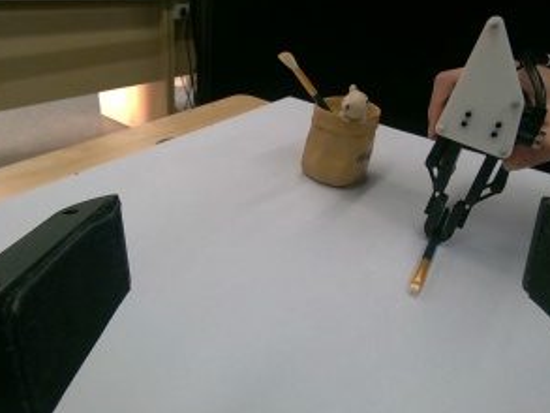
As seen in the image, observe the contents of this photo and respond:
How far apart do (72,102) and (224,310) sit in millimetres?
2621

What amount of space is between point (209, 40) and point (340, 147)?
1.308m

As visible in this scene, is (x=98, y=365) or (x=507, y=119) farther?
(x=507, y=119)

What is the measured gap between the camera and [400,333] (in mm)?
277

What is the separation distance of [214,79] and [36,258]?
1.654m

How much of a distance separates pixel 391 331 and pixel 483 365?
6.0 centimetres

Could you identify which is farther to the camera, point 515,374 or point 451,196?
point 451,196

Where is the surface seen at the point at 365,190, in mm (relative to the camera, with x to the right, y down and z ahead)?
(98, -17, 443)

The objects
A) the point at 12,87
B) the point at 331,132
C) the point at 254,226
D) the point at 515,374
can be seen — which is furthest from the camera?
the point at 12,87

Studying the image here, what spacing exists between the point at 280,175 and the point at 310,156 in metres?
0.041

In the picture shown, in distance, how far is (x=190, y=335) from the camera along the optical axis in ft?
0.850

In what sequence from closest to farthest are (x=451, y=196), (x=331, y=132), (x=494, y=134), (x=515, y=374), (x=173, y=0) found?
(x=515, y=374)
(x=494, y=134)
(x=331, y=132)
(x=451, y=196)
(x=173, y=0)

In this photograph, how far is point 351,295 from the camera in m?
0.304

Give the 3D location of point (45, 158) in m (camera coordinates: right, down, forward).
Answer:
(-0.265, -0.056, 0.474)

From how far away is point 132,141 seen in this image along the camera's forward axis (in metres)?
0.537

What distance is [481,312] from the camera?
0.984 feet

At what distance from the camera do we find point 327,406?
22.6cm

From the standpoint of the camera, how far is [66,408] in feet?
0.692

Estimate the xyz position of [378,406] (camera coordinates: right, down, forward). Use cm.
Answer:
(5.8, 11.3, 22.9)

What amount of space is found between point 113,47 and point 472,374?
70.94 inches

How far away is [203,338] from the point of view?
0.257 metres

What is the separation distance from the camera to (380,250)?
354mm

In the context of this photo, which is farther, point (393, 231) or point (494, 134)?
point (393, 231)
